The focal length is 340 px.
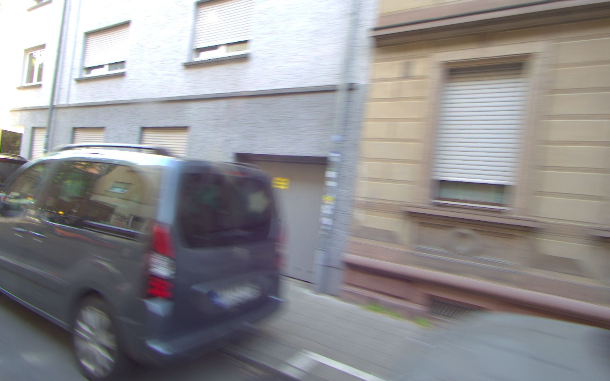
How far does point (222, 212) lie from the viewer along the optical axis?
9.08ft

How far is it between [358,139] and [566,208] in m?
2.80

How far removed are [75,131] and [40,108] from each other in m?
2.29

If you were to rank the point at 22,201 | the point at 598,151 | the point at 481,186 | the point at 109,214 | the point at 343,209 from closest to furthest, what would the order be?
the point at 109,214 → the point at 22,201 → the point at 598,151 → the point at 481,186 → the point at 343,209

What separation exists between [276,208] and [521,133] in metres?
3.44

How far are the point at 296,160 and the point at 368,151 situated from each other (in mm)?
1553

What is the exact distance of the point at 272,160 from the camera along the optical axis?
22.0 ft

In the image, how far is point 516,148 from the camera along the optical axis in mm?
4535

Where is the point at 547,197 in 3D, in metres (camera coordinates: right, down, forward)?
(2.94, 0.08, 4.20)

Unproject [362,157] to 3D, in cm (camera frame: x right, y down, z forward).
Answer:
(91, -50, 540)

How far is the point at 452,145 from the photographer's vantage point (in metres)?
4.93

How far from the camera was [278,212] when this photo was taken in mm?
3547

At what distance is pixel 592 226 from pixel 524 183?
0.82 m

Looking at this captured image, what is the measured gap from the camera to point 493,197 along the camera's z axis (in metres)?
4.72

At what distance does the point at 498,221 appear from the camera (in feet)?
14.1

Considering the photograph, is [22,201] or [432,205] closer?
[22,201]

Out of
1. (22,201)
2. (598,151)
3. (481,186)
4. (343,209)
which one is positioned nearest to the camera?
(22,201)

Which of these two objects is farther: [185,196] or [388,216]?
[388,216]

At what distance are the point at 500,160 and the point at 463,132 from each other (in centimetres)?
61

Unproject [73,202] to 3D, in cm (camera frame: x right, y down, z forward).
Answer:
(-189, 10, 274)

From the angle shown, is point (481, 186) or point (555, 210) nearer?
point (555, 210)

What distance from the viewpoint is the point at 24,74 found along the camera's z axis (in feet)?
40.7

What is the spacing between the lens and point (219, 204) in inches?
109
